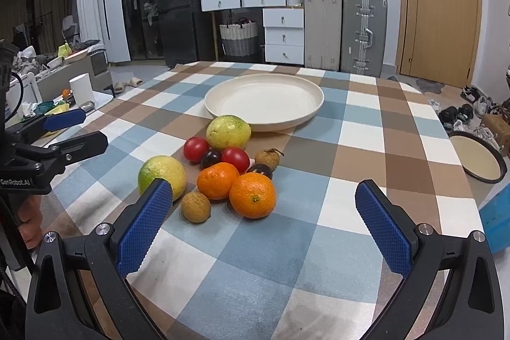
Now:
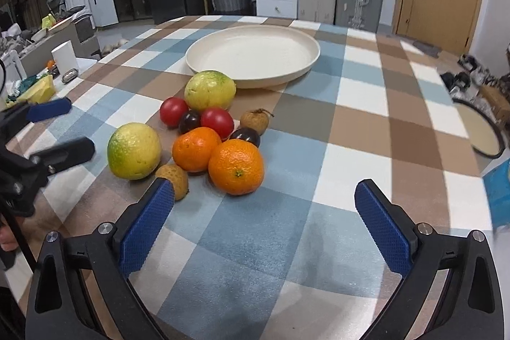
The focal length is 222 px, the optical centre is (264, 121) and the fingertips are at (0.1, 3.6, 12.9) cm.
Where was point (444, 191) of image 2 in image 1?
[436, 212]
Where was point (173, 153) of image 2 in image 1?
[198, 183]
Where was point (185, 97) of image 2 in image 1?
[207, 137]
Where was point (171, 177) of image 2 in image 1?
[196, 202]
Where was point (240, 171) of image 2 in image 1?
[256, 197]
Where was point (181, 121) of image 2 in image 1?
[203, 157]
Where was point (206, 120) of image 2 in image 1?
[225, 157]
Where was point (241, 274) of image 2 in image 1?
[255, 283]
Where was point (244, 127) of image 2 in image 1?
[258, 164]
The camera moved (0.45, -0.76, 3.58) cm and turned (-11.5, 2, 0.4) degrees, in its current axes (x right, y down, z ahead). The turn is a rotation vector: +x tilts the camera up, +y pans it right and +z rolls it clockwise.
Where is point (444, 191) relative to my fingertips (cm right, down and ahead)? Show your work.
In image 1: (436, 212)
Lens distortion: too large to triangulate
Estimated depth ~ 14.9 cm
Right of the camera ~ 16.8 cm
Down from the camera ~ 6.6 cm
From the fingertips = (right, down, depth) - fingertips = (16.8, 6.6, 14.9) - (0.1, 3.6, 12.9) = (16.7, 3.0, 2.0) cm
Would the fingertips close on that exact spot? no
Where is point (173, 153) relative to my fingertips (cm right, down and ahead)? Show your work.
In image 1: (198, 183)
Lens distortion: too large to triangulate
Estimated depth ~ 16.6 cm
Right of the camera ~ -7.3 cm
Down from the camera ~ 2.6 cm
From the fingertips = (right, down, depth) - fingertips = (-7.3, 2.6, 16.6) - (0.1, 3.6, 12.9) = (-7.4, -1.0, 3.7) cm
Would the fingertips close on that exact spot? no
